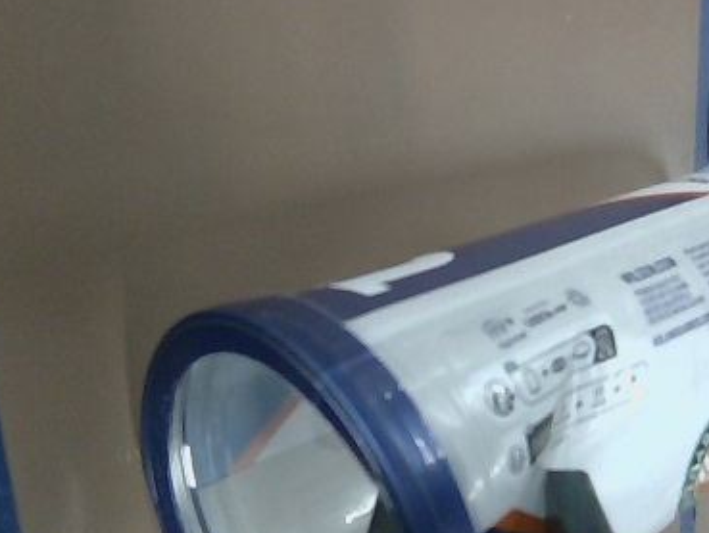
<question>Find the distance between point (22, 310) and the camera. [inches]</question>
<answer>6.6 in</answer>
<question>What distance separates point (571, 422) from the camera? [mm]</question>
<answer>151 mm</answer>
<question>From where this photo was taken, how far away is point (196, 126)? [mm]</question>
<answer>184 mm</answer>
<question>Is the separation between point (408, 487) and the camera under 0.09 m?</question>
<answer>no</answer>
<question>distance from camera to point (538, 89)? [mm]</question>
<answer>245 mm</answer>
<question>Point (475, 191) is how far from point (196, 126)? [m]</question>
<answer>0.082 m</answer>
